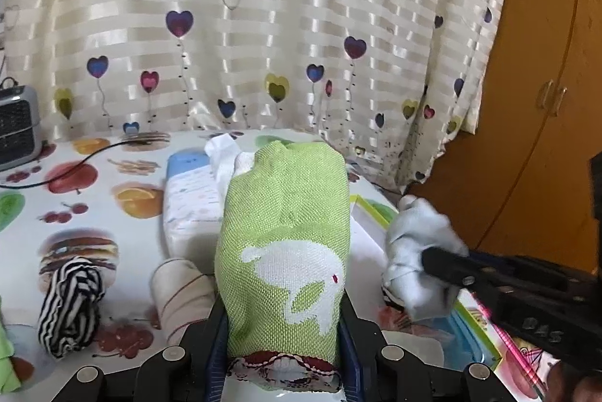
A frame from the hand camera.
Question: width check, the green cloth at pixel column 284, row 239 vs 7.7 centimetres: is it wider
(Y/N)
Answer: N.

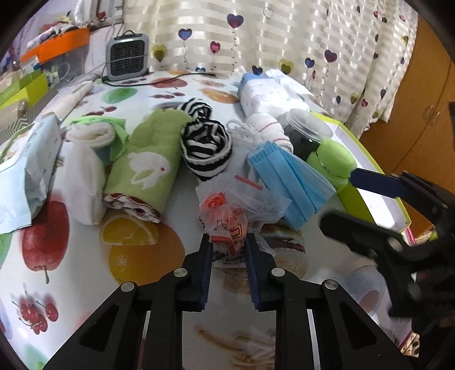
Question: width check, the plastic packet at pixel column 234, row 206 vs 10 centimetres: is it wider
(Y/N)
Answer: N.

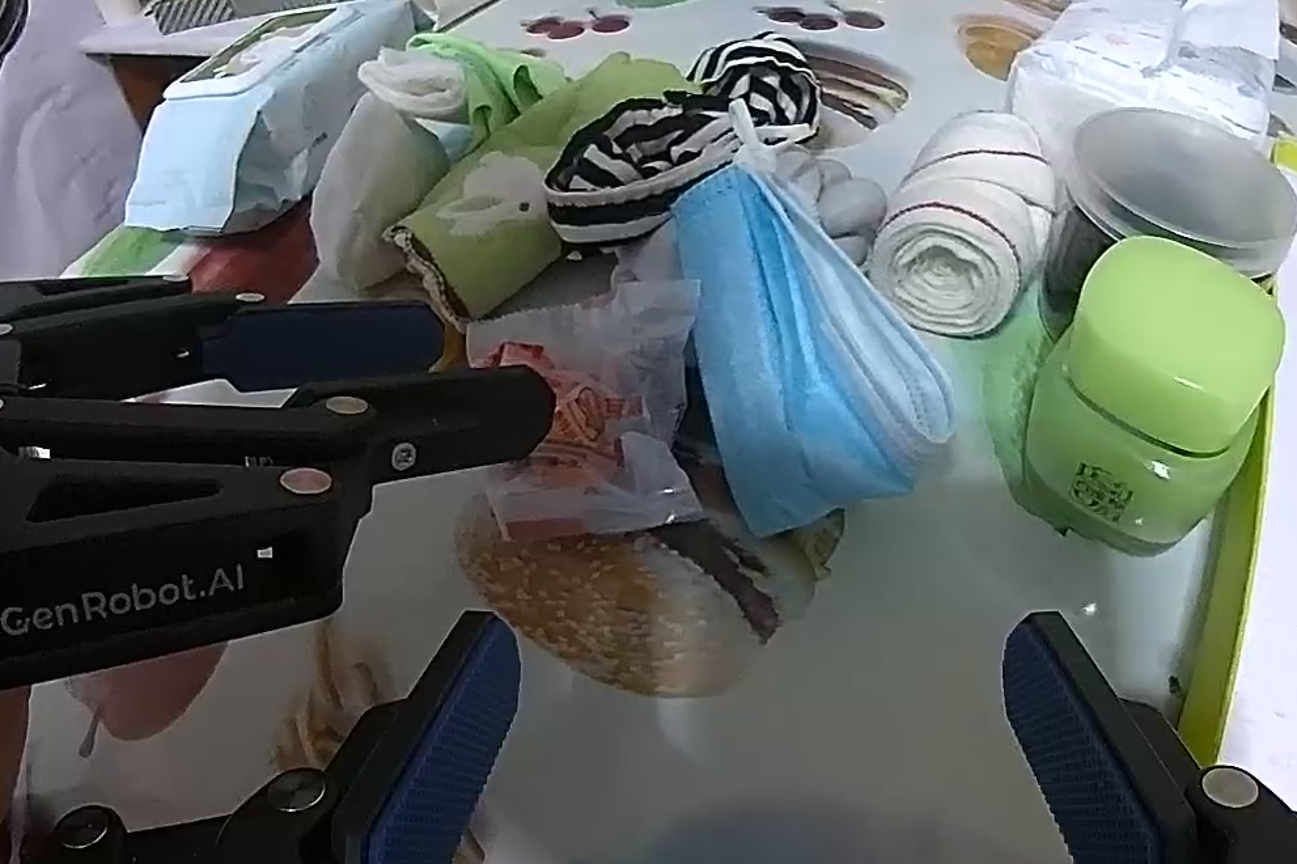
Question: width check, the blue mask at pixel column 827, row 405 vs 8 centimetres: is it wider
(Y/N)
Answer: N.

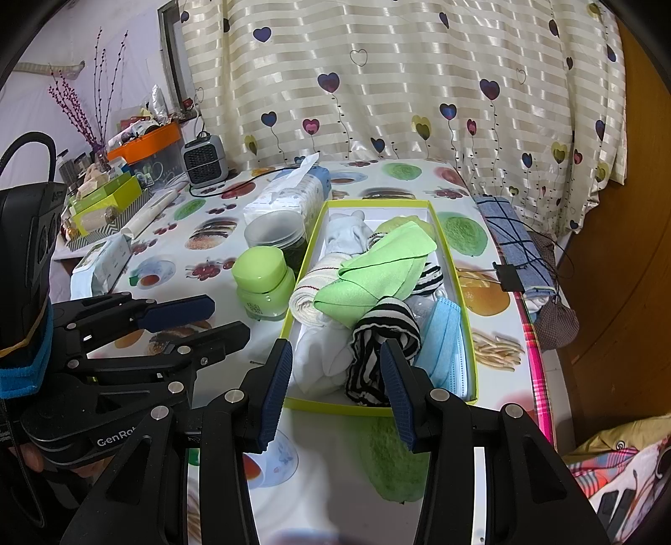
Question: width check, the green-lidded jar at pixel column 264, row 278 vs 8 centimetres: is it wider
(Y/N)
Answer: N.

